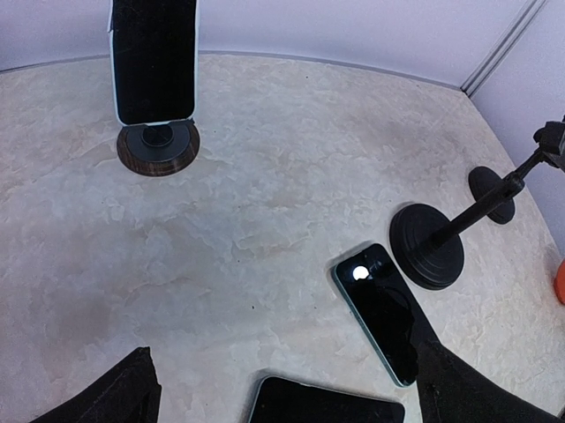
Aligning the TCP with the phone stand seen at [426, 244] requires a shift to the right.
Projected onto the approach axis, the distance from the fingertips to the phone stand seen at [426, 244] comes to 9.0 in.
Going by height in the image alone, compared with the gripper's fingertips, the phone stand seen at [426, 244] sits higher.
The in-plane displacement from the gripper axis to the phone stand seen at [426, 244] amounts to 6.7 in to the right and 3.9 in down.
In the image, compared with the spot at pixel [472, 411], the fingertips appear higher.
